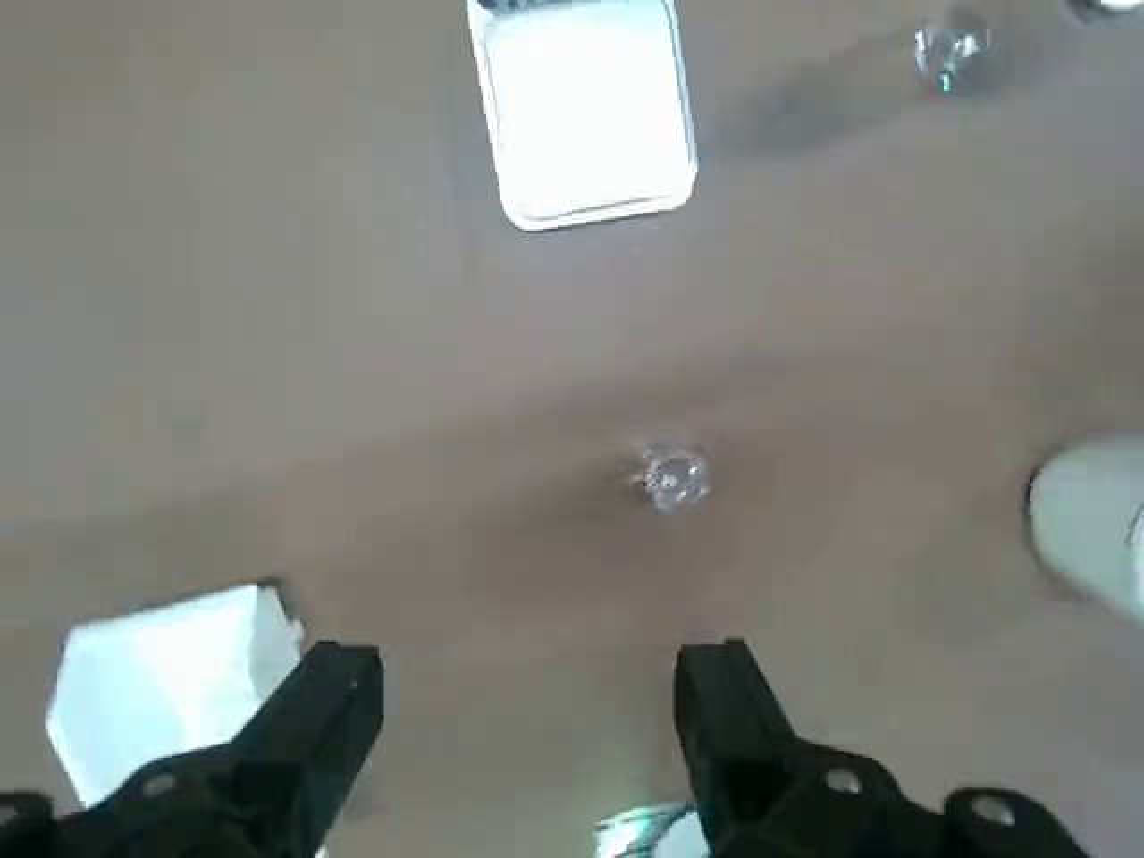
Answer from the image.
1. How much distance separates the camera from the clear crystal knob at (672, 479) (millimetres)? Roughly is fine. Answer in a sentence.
The distance between the lens and the clear crystal knob at (672, 479) is 610 millimetres.
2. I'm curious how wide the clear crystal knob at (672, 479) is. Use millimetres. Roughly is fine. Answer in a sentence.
To fit around the clear crystal knob at (672, 479), the fingers should spread 61 millimetres.
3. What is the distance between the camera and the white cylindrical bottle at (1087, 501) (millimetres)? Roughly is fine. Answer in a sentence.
Measured from the camera, the white cylindrical bottle at (1087, 501) is 564 millimetres away.
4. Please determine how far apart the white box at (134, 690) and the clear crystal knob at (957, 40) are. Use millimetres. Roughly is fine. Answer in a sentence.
The estimated distance from the clear crystal knob at (957, 40) to the white box at (134, 690) is 841 millimetres.
